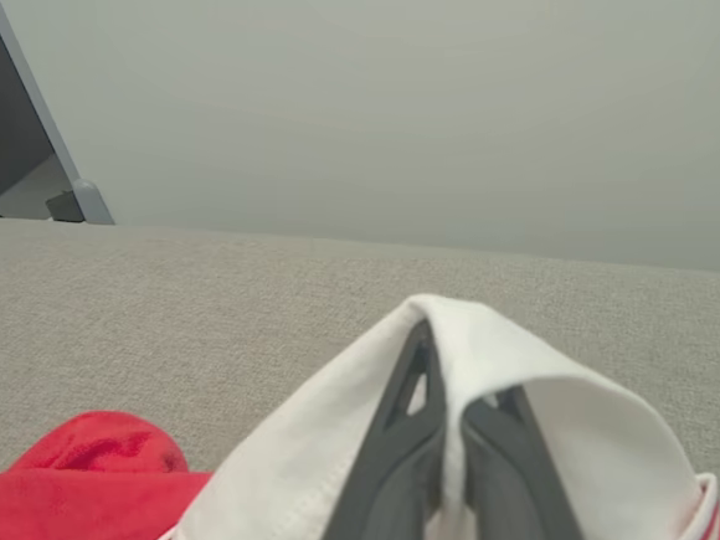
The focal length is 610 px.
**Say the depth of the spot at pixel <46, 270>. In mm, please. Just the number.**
457

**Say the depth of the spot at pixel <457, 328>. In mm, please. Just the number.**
96

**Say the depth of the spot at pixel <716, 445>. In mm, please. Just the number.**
239

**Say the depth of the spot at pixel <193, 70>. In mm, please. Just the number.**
715

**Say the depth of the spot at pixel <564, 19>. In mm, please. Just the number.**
517

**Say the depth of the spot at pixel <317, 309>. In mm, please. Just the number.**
364

